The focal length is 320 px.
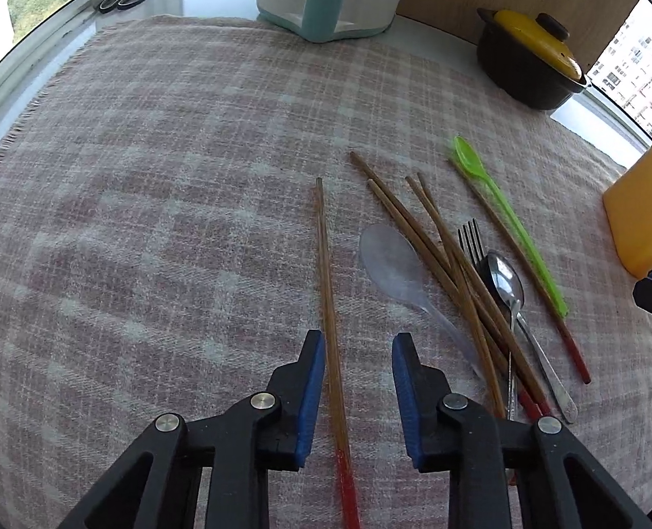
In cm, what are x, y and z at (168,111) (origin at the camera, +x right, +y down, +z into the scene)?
(-12.7, -11.9, 20.7)

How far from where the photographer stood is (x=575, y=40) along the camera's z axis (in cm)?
29.6

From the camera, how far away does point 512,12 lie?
0.857ft

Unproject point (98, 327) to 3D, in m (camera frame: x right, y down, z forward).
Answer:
(-0.130, 0.035, 0.144)

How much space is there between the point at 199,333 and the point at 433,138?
0.23 m

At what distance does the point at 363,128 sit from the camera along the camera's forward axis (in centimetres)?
23.1

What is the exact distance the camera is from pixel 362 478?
0.14 m

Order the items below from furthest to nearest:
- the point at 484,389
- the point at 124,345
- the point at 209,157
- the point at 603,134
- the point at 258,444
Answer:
the point at 603,134 → the point at 209,157 → the point at 484,389 → the point at 124,345 → the point at 258,444

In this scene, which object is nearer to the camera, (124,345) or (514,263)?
(124,345)

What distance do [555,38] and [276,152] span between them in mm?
382

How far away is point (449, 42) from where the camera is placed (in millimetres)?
348

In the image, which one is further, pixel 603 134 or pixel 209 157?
pixel 603 134

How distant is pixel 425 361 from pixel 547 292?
0.12 m

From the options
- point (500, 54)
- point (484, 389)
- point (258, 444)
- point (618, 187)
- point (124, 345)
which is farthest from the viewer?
point (500, 54)

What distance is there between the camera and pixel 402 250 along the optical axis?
0.20 m

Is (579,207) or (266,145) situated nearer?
(266,145)

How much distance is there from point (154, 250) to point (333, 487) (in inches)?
6.44

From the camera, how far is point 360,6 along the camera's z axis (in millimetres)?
243

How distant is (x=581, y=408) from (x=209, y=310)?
279 mm

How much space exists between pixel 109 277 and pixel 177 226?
0.173 ft

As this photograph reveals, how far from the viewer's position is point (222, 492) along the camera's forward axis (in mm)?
47

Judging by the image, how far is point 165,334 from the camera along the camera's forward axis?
0.495ft

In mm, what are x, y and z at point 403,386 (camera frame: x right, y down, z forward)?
(22, 36, 86)
